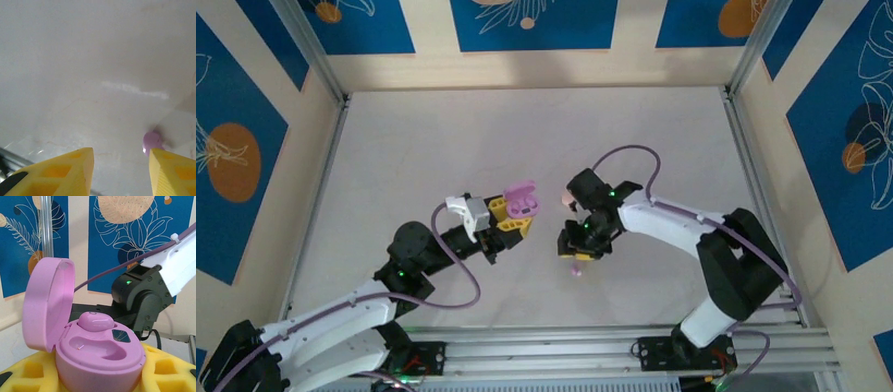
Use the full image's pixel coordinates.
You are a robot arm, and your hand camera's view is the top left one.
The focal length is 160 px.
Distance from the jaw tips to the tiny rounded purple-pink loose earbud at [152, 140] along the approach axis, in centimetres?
2.8 cm more.
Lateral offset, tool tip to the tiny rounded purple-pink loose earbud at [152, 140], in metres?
Approximately 0.025 m right.
